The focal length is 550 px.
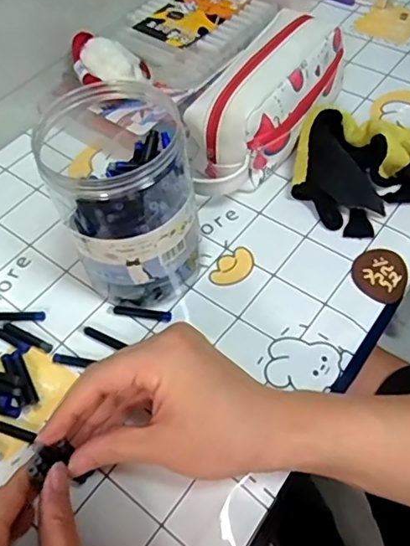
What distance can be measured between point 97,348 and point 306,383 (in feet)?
0.522

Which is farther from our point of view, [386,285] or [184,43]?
[184,43]

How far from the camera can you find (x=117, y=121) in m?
0.545

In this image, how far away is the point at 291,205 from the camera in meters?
0.500

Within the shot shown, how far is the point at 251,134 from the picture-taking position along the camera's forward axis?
1.502 ft

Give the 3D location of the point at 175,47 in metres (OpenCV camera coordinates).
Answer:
(-0.032, -0.244, 0.580)

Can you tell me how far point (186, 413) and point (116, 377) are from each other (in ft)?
0.149

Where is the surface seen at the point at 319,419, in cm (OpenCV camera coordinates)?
(6.8, 8.6, 33.5)

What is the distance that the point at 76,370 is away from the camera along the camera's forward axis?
1.405ft

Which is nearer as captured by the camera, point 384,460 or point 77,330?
point 384,460

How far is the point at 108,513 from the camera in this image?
37.1 centimetres

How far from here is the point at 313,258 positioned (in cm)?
46.6

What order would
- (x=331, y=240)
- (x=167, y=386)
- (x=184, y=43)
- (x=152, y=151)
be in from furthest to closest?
(x=184, y=43) → (x=331, y=240) → (x=152, y=151) → (x=167, y=386)

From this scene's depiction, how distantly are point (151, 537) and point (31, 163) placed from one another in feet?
1.227

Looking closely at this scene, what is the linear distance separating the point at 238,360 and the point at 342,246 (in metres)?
0.137

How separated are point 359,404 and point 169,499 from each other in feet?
0.443

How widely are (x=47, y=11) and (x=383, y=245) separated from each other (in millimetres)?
414

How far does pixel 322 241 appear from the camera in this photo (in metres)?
0.475

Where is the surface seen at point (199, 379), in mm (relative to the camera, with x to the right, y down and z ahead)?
(-3, 61, 326)

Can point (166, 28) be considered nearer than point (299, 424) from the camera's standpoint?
No

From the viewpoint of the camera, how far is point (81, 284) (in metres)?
0.473

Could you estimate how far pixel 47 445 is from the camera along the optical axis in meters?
0.344

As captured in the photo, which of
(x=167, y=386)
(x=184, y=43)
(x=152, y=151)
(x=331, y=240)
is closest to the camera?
(x=167, y=386)
